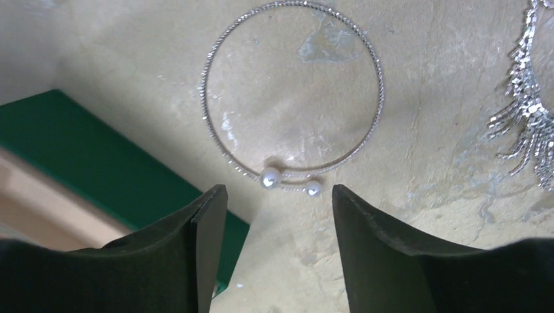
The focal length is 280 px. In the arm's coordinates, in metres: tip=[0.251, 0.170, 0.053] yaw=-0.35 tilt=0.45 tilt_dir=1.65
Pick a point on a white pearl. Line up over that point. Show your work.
White pearl: at (270, 176)
Where the gripper would land: (293, 152)
Offset right in the image ≈ -0.014 m
Offset up in the image ≈ -0.015 m
Image right, in the arm's axes = (cos(yaw), sin(yaw)) = (cos(-0.35), sin(-0.35)) = (0.939, -0.343)
Image up, in the arm's axes = (-sin(yaw), cos(yaw)) = (0.343, 0.939)
Move = offset right * image right + offset up * image up = -0.014 * (0.939, -0.343) + (-0.015) * (0.343, 0.939) = (-0.018, -0.009) m
Goal = tip + move = (0.251, 0.170) + (-0.018, -0.009) = (0.233, 0.161) m
Distance to move = sqrt((-0.018)^2 + (-0.009)^2) = 0.02012 m
Lined up to begin with (within 0.02 m)? 0.02012 >= 0.02, so no
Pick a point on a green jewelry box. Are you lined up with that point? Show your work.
Green jewelry box: at (54, 135)
Where the gripper would land: (293, 152)
Offset right in the image ≈ -0.142 m
Offset up in the image ≈ 0.018 m
Image right, in the arm's axes = (cos(yaw), sin(yaw)) = (cos(-0.35), sin(-0.35)) = (0.939, -0.343)
Image up, in the arm's axes = (-sin(yaw), cos(yaw)) = (0.343, 0.939)
Move = offset right * image right + offset up * image up = -0.142 * (0.939, -0.343) + 0.018 * (0.343, 0.939) = (-0.127, 0.066) m
Goal = tip + move = (0.251, 0.170) + (-0.127, 0.066) = (0.124, 0.236) m
Distance to move = sqrt((-0.127)^2 + 0.066^2) = 0.143 m
Lined up (within 0.02 m)? 0.143 >= 0.02, so no
